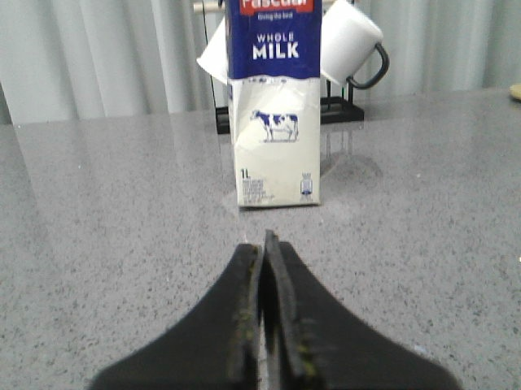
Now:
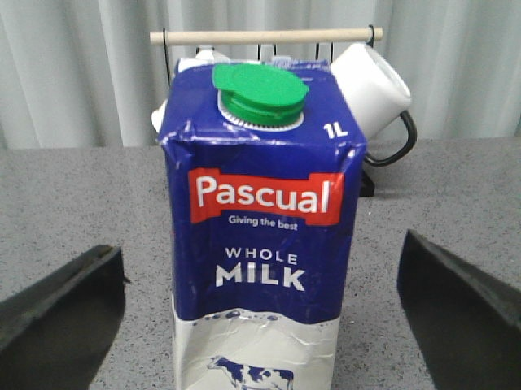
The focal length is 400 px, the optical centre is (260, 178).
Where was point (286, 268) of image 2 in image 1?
[288, 44]
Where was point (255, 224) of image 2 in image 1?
[271, 19]
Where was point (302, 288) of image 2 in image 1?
[297, 55]
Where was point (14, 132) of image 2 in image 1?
[85, 107]
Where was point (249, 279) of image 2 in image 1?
[270, 56]
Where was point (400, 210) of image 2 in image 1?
[384, 125]
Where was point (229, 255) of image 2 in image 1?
[259, 40]
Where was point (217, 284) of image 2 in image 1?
[254, 58]
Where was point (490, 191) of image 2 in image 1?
[456, 113]
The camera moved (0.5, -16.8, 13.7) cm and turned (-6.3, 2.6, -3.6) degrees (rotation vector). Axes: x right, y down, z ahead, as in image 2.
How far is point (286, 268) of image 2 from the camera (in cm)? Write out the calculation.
Same point in image 1: (288, 44)
Lens distortion: small
Corrected for the turn = (288, 44) rotated by (6.3, -2.6, 3.6) degrees = (281, -5)
Disparity in y = -5 - 268 = -273 px
Pixels from centre = -5 - 178 = -183 px
Depth = (focal length × move down - pixels from centre × move ahead) / disparity = (400 × (-16.8) - (-183) × 13.7) / (-273) = (-6720 - (-2507.1)) / (-273) = -4212.9 / (-273) = 15.4 cm
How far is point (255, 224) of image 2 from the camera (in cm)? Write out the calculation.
Same point in image 1: (271, 19)
Lens distortion: small
Corrected for the turn = (271, 19) rotated by (6.3, -2.6, 3.6) degrees = (265, -34)
Disparity in y = -34 - 224 = -258 px
Pixels from centre = -34 - 178 = -212 px
Depth = (focal length × move down - pixels from centre × move ahead) / disparity = (400 × (-16.8) - (-212) × 13.7) / (-258) = (-6720 - (-2904.4)) / (-258) = -3815.6 / (-258) = 14.8 cm
